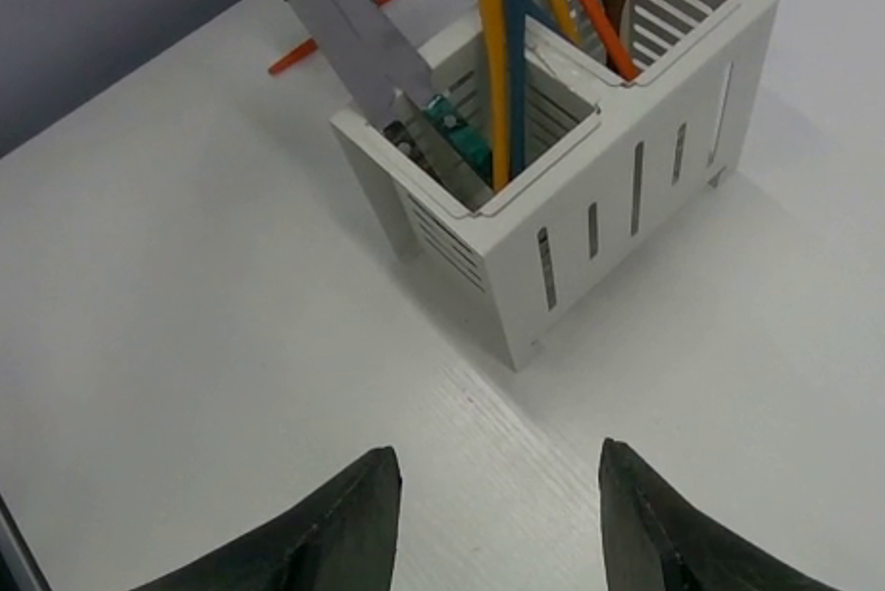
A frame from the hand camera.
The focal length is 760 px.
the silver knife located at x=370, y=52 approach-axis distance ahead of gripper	235 mm
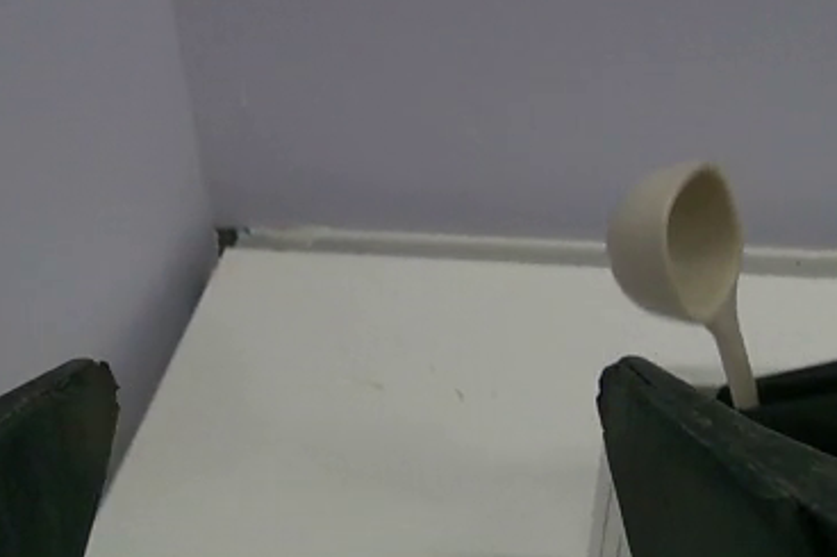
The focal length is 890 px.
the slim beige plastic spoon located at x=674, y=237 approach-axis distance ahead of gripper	92 mm
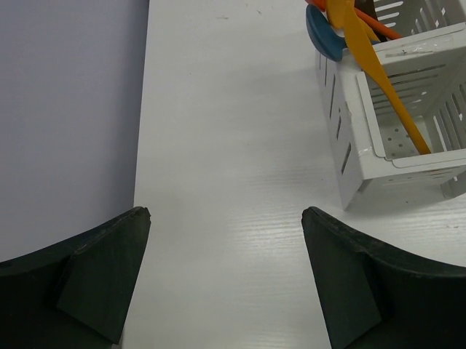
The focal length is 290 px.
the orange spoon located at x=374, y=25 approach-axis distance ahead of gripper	166 mm
